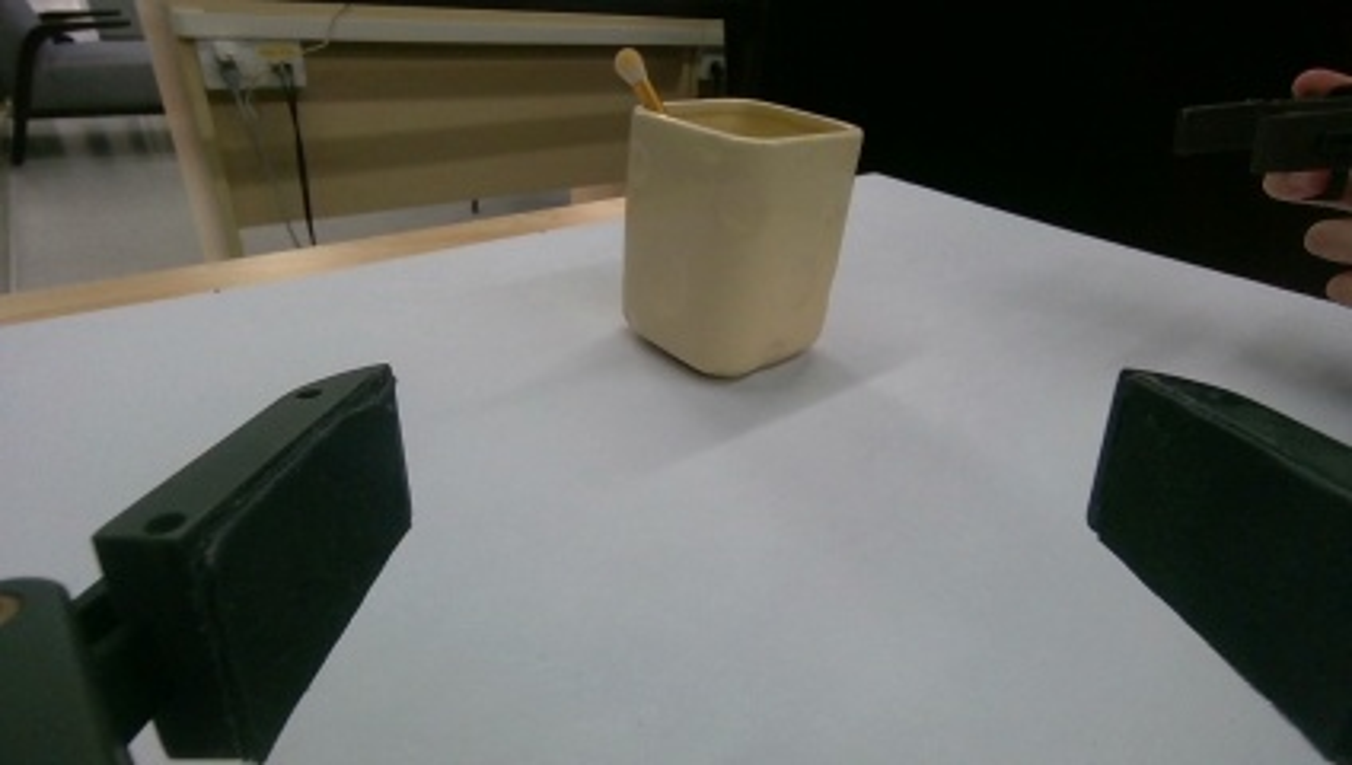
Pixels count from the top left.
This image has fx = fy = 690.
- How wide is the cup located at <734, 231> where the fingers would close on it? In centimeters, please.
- The cup located at <734, 231>: about 10.0 cm.
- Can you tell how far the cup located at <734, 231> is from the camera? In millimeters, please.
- Its depth is about 282 mm.
